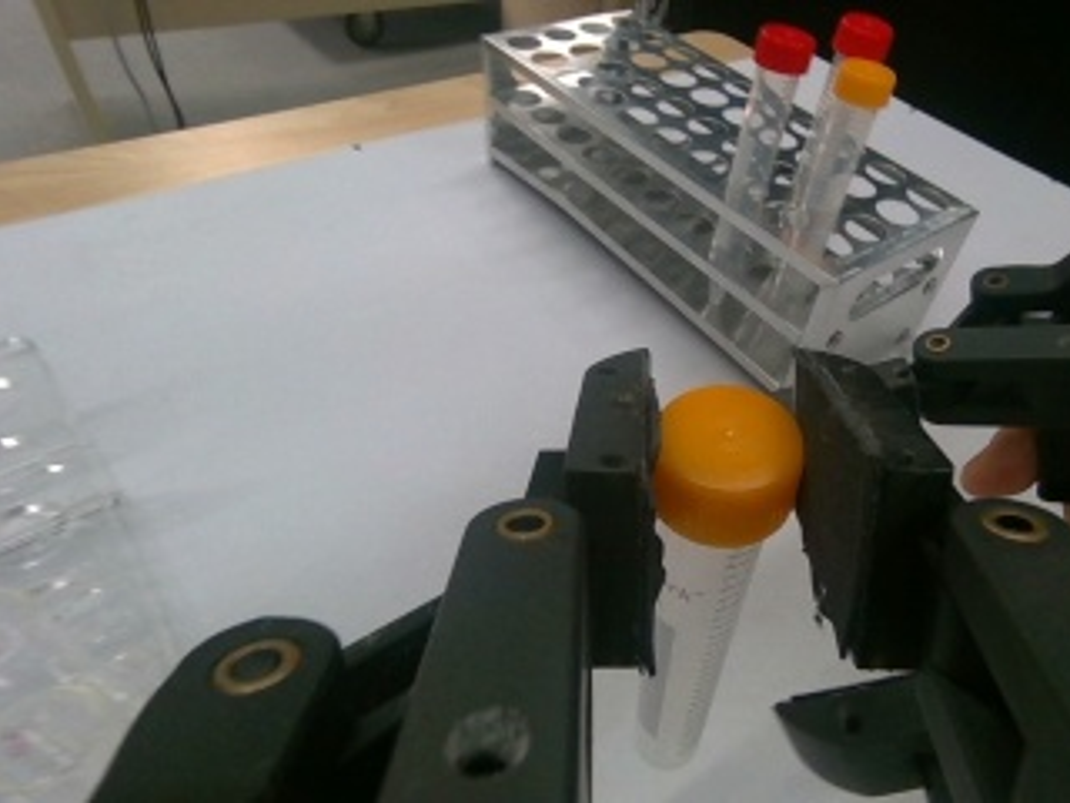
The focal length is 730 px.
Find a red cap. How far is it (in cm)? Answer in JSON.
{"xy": [784, 55], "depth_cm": 25.6}
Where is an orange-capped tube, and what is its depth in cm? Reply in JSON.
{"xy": [730, 453], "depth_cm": 8.7}
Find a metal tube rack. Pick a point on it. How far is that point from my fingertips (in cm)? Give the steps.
Where the fingertips would meet: at (714, 443), depth ≈ 11.2 cm
Metal tube rack: at (610, 105), depth ≈ 34.0 cm
Ahead = object depth - fingertip depth = 34.0 - 11.2 = 22.8 cm
Right of the fingertips ≈ -2.7 cm
Down from the fingertips ≈ -14.5 cm
Distance = sqrt(ahead^2 + right^2 + down^2) = sqrt(22.8^2 + (-2.7)^2 + (-14.5)^2) = 27.2 cm
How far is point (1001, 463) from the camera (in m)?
0.162
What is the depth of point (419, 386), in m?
0.299
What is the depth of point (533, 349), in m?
0.323
